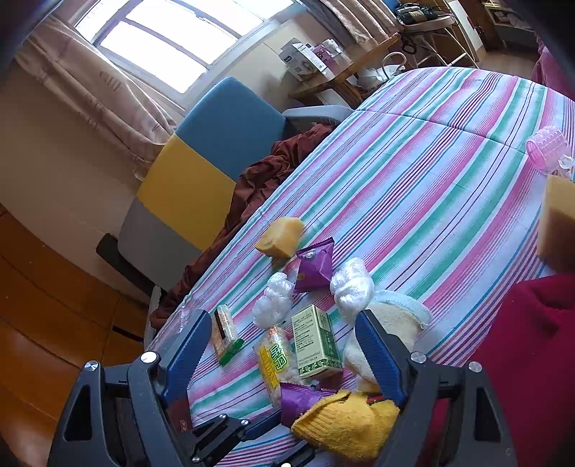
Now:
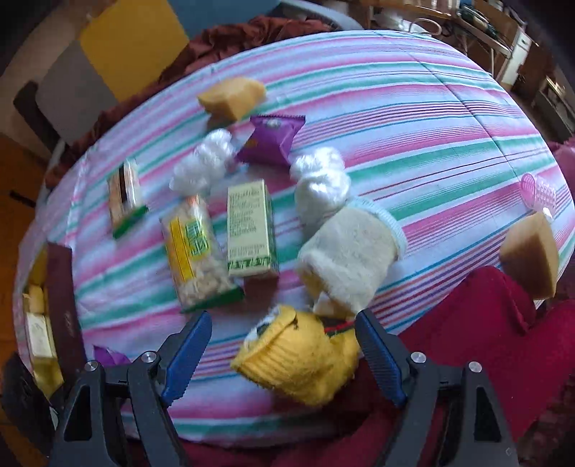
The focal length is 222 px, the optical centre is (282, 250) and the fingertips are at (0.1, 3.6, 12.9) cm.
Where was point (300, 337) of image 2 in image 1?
[338, 407]
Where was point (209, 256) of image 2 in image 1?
[288, 368]
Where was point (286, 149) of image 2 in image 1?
[326, 272]
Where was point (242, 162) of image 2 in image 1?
[301, 292]
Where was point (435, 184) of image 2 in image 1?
[453, 234]
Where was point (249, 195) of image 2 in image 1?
[305, 319]
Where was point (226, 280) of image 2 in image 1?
[303, 382]
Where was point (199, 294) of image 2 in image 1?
[283, 395]
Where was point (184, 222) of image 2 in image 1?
[268, 347]
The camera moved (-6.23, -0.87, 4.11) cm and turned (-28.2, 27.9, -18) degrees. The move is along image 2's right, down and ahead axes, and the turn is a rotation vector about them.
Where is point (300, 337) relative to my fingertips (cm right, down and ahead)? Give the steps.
In image 1: (338, 407)
Lens distortion: large, but it mostly cancels out here
Corrected for the turn = (338, 407) rotated by (28.2, -27.9, 18) degrees = (199, 272)
Parallax in x = 199 - 300 = -101 px
Pixels from centre = 199 - 282 = -83 px
Depth = (focal length * move right - pixels from centre * move ahead) / parallax = (222 * (-6.23) - (-83) * 4.11) / (-101) = (-1383.06 - (-341.13)) / (-101) = -1041.93 / (-101) = 10.3 cm
Right of the camera: about 0.9 cm
Down from the camera: about 4.3 cm
Offset = (right, down, depth) - fingertips = (0.9, 4.3, 10.3) - (0.1, 3.6, 12.9) = (0.8, 0.7, -2.6) cm
Between the fingers? maybe
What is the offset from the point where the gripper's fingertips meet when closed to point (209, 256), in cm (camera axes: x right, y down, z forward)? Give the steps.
In image 1: (288, 368)
Lens distortion: large, but it mostly cancels out here
Corrected for the turn = (288, 368) rotated by (28.2, -27.9, 18) degrees = (156, 234)
Parallax in x = 156 - 209 = -53 px
Pixels from centre = 156 - 282 = -126 px
Depth = (focal length * move right - pixels from centre * move ahead) / parallax = (222 * (-6.23) - (-126) * 4.11) / (-53) = (-1383.06 - (-517.86)) / (-53) = -865.2 / (-53) = 16.3 cm
Right of the camera: about -5.6 cm
Down from the camera: about 0.4 cm
Offset = (right, down, depth) - fingertips = (-5.6, 0.4, 16.3) - (0.1, 3.6, 12.9) = (-5.7, -3.2, 3.4) cm
Between the fingers? no
